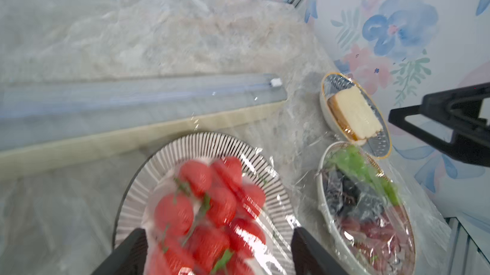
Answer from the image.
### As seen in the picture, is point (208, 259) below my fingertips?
Yes.

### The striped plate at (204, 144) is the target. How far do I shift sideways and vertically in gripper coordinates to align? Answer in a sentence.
You'd move 21 millimetres left and 53 millimetres down.

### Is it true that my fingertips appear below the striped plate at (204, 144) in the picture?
Yes.

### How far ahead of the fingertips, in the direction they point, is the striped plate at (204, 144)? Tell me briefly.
153 millimetres more.

